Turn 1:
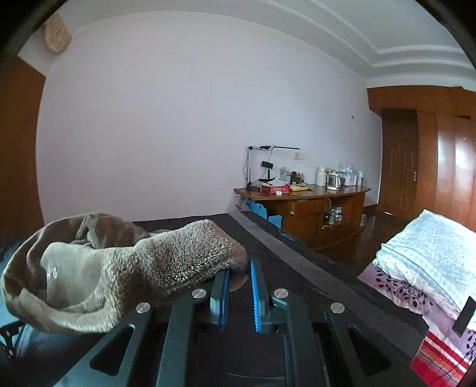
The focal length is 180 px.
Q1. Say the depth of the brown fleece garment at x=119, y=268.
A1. 0.3ft.

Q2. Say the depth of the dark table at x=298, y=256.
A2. 1.4ft.

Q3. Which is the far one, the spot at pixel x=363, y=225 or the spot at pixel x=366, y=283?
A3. The spot at pixel x=363, y=225.

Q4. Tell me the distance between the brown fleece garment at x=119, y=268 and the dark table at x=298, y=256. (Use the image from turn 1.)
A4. 1.4ft.

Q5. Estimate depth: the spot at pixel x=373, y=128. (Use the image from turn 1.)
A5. 8.9ft.

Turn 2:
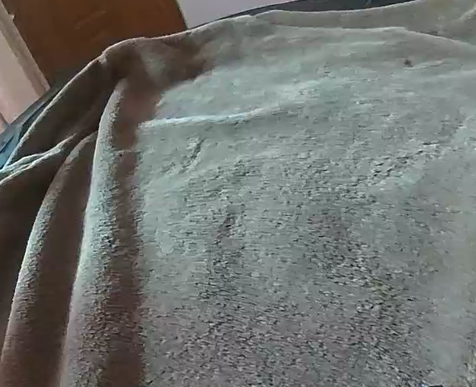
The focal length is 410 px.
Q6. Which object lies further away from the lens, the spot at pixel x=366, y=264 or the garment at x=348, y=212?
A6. The garment at x=348, y=212.

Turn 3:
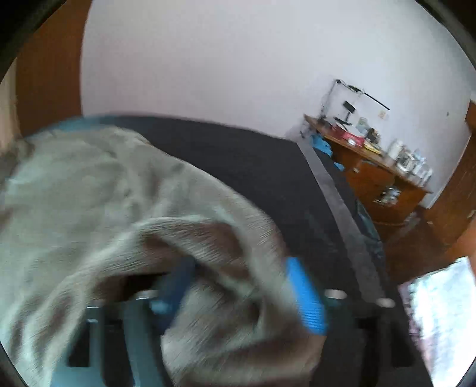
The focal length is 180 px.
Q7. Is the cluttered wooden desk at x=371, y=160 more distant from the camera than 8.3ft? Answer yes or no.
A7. No.

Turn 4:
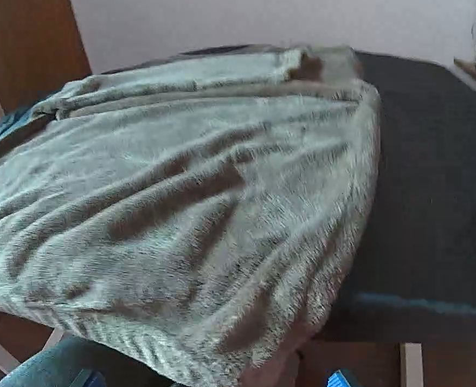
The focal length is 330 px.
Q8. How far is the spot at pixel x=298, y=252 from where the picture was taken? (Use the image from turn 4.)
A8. 0.5ft.

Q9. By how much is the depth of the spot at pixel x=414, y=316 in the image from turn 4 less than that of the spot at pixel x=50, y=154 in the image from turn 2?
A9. 0.5ft.

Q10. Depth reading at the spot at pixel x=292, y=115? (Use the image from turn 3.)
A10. 4.6ft.

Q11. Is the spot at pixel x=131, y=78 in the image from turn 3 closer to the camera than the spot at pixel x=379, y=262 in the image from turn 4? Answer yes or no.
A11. No.

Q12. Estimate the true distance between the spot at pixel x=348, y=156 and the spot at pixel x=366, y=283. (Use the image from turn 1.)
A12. 8.3ft.

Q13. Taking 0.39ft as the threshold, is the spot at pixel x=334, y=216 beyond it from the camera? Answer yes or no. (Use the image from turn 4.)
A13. Yes.

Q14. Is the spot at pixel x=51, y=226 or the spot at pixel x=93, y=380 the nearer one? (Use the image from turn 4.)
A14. The spot at pixel x=93, y=380.

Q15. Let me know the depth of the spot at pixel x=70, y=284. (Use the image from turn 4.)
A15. 0.5ft.

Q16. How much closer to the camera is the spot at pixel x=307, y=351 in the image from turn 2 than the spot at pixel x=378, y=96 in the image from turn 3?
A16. 3.2ft.

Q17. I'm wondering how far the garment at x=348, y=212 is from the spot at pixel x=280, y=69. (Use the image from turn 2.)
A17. 0.6ft.

